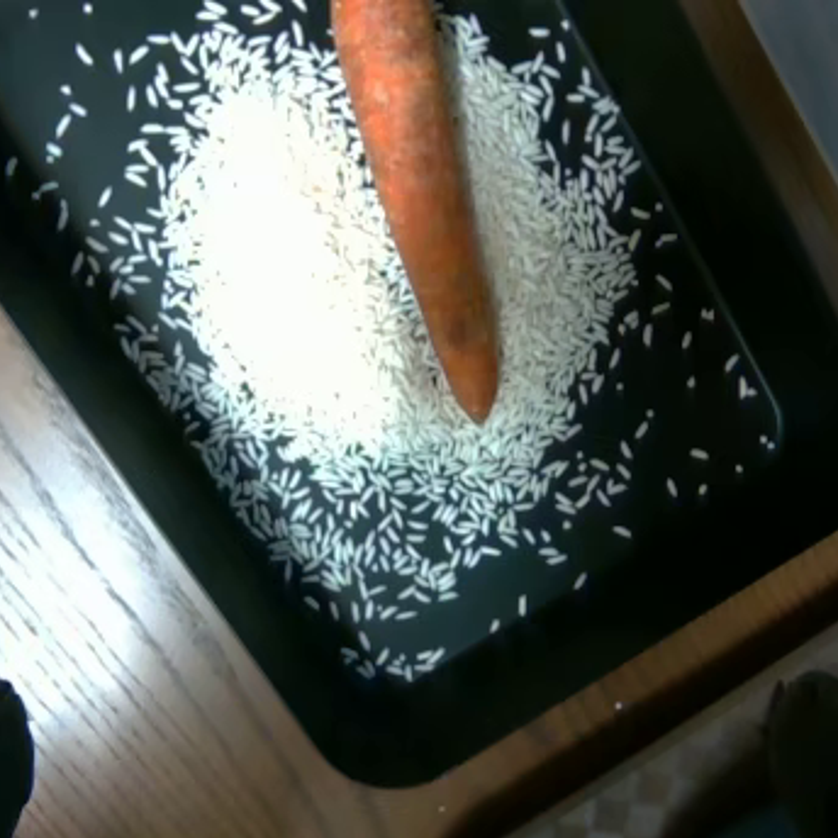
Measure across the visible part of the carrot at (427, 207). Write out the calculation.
Actual span ≈ 2.5 cm
Edge pixels: (385, 216), (471, 198)
Apparent span = √((471 - 385)² + (216 - 198)²) = 88 px
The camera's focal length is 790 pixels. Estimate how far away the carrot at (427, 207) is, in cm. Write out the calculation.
Depth = focal length × actual span / apparent span = 790 × 2.5 / 88 = 22.4 cm
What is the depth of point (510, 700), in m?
0.238
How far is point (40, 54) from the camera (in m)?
0.225
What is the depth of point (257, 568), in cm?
25.1
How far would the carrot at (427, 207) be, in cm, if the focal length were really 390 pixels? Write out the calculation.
Depth = focal length × actual span / apparent span = 390 × 2.5 / 88 = 11.1 cm
